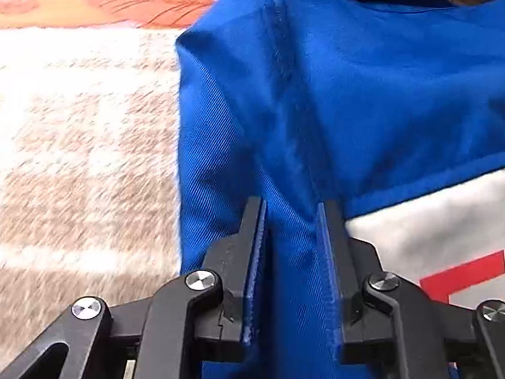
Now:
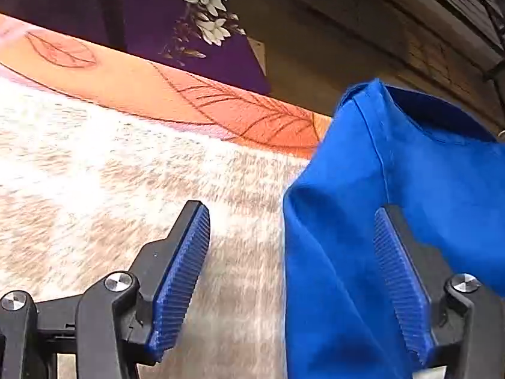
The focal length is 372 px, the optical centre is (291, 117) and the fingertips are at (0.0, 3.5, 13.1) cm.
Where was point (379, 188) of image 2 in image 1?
[254, 19]
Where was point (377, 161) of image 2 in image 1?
[258, 4]
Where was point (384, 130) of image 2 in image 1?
out of view
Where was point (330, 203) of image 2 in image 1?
[215, 41]
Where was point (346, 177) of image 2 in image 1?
[227, 18]
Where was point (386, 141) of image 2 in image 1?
out of view
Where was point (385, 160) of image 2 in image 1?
[266, 2]
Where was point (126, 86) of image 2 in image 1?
[57, 12]
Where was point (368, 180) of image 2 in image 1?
[249, 18]
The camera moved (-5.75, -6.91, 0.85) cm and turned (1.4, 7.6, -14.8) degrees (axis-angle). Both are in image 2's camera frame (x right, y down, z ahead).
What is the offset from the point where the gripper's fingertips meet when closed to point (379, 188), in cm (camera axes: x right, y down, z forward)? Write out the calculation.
Match in image 1: (254, 19)
Lens distortion: small
With the camera's turn undone = (254, 19) rotated by (-1.4, -7.6, 14.8) degrees = (230, 14)
Parallax in y = 14 − 188 = -174 px
Pixels from centre = 14 − 117 = -103 px
Depth = (focal length × move down − pixels from centre × move ahead) / parallax = (372 × (-6.91) − (-103) × 0.85) / (-174) = (-2570.52 − (-87.55)) / (-174) = -2482.97 / (-174) = 14.3 cm
Right of the camera = (x − centre x) × depth / focal length = (379 − 291) × 14.3 / 372 = 3.4 cm
Down from the camera = (y − centre y) × depth / focal length = (188 − 117) × 14.3 / 372 = 2.7 cm
Offset = (right, down, depth) − fingertips = (3.4, 2.7, 14.3) − (0.0, 3.5, 13.1) = (3.4, -0.8, 1.2) cm
Between the fingers? maybe
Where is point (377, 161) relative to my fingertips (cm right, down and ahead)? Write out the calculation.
Match in image 1: (258, 4)
Lens distortion: small
With the camera's turn undone = (258, 4) rotated by (-1.4, -7.6, 14.8) degrees = (238, 1)
Parallax in y = 1 − 161 = -160 px
Pixels from centre = 1 − 117 = -116 px
Depth = (focal length × move down − pixels from centre × move ahead) / parallax = (372 × (-6.91) − (-116) × 0.85) / (-160) = (-2570.52 − (-98.6)) / (-160) = -2471.92 / (-160) = 15.4 cm
Right of the camera = (x − centre x) × depth / focal length = (377 − 291) × 15.4 / 372 = 3.6 cm
Down from the camera = (y − centre y) × depth / focal length = (161 − 117) × 15.4 / 372 = 1.8 cm
Offset = (right, down, depth) − fingertips = (3.6, 1.8, 15.4) − (0.0, 3.5, 13.1) = (3.6, -1.7, 2.3) cm
Between the fingers? no
